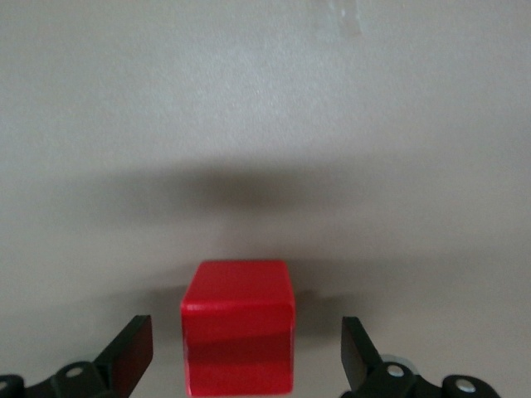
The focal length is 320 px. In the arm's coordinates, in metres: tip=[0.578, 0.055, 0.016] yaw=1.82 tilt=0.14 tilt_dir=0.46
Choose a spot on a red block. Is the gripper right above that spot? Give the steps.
Red block: pixel (239, 328)
Going straight down, the gripper lands at: (247, 324)
Offset right in the picture ~ -0.002 m
Offset up in the picture ~ 0.012 m
Picture right, in the arm's axes = (cos(yaw), sin(yaw)) = (cos(1.82), sin(1.82)) = (-0.247, 0.969)
Picture up, in the arm's axes = (-sin(yaw), cos(yaw)) = (-0.969, -0.247)
Move = offset right * picture right + offset up * picture up = -0.002 * (-0.247, 0.969) + 0.012 * (-0.969, -0.247) = (-0.011, -0.005) m
New position = tip + move = (0.578, 0.055) + (-0.011, -0.005) = (0.567, 0.050) m
Length of the move = sqrt((-0.011)**2 + (-0.005)**2) = 0.012 m
Lined up (within 0.02 m)? 0.012 < 0.02, so yes
